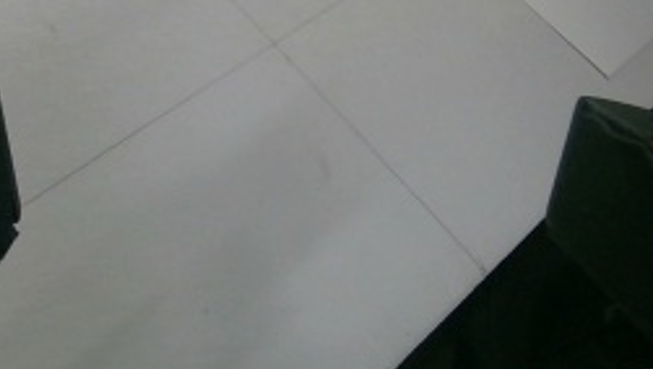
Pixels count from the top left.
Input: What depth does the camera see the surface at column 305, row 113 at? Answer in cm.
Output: 19.8 centimetres
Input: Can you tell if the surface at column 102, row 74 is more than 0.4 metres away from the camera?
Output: no
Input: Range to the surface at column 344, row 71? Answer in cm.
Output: 20.9 centimetres
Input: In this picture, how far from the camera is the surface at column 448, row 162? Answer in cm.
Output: 20.6 centimetres
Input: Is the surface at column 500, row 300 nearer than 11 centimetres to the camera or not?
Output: no
